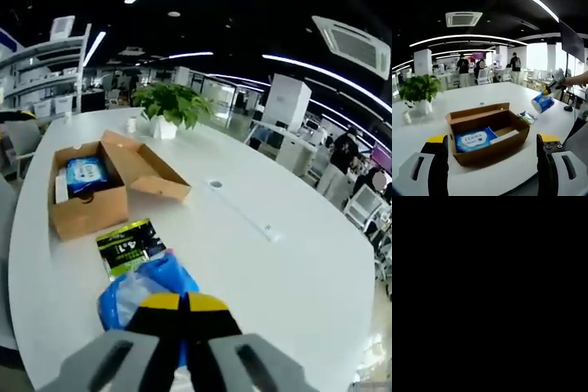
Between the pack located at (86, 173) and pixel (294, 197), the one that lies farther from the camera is pixel (294, 197).
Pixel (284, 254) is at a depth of 0.357 metres.
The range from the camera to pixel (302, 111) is 4.402 metres.
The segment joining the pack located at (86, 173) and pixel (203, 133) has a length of 0.842 metres.
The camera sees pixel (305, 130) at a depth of 4.156 metres.
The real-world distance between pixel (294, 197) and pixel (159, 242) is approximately 0.564 metres.
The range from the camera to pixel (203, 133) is 1.081 metres.
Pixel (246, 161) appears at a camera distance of 0.800 metres.
